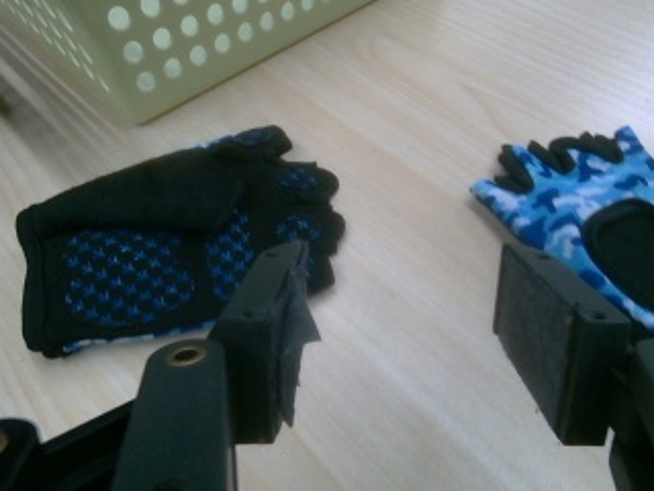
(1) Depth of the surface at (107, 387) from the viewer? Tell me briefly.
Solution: Approximately 15.8 cm.
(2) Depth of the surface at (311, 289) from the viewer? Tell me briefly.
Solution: Approximately 17.3 cm.
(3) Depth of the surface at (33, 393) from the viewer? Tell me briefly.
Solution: Approximately 15.9 cm.
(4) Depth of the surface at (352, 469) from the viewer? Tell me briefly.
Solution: Approximately 13.9 cm.
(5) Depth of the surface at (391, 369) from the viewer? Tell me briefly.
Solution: Approximately 15.6 cm.
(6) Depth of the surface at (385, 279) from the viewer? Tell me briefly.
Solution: Approximately 17.7 cm.
